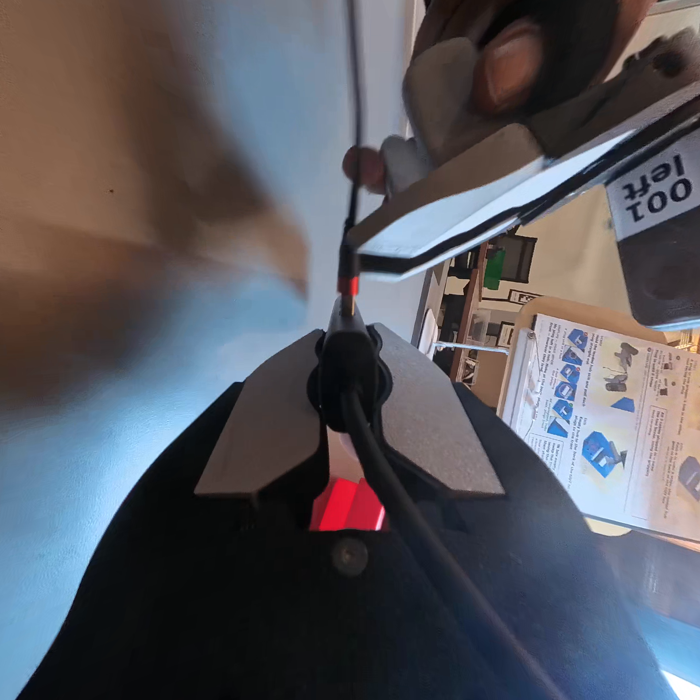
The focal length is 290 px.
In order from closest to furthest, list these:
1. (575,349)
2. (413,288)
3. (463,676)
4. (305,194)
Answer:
(463,676) < (305,194) < (413,288) < (575,349)

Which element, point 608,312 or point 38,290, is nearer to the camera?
point 38,290

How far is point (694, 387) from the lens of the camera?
0.461 m

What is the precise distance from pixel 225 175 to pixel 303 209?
5.2cm

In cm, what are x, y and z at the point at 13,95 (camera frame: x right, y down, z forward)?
(-7.3, -5.5, 6.4)

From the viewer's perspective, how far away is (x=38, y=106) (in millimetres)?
67

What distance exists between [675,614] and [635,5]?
4.215m

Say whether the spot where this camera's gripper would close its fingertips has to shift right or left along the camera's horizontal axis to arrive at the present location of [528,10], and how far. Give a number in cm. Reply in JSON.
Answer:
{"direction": "right", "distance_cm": 5.4}

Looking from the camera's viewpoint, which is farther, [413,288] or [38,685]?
[413,288]

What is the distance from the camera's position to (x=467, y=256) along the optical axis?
204.4 centimetres

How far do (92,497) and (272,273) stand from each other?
10.9cm

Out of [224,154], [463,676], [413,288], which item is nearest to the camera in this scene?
[463,676]

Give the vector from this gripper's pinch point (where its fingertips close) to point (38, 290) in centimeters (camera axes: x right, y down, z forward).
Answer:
(-7.7, -0.7, -7.1)

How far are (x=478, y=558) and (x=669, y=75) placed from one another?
0.129 meters

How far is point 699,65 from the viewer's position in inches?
3.02

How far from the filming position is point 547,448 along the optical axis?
45.0 cm

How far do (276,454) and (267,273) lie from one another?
0.325ft

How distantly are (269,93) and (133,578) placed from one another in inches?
6.50

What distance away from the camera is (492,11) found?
10.0 centimetres

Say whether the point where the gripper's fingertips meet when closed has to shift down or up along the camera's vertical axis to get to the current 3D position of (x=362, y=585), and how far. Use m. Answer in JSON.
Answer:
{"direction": "down", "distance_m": 0.045}

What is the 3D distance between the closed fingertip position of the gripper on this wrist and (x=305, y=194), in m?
0.080

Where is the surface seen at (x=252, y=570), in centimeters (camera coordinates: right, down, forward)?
(-1.6, 3.6, 4.8)

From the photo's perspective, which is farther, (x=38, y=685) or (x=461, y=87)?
(x=461, y=87)

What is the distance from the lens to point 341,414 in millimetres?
81

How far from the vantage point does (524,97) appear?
3.44 inches

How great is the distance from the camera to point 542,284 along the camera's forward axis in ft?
13.615

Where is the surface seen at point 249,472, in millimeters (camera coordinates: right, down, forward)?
(-23, 28, 67)
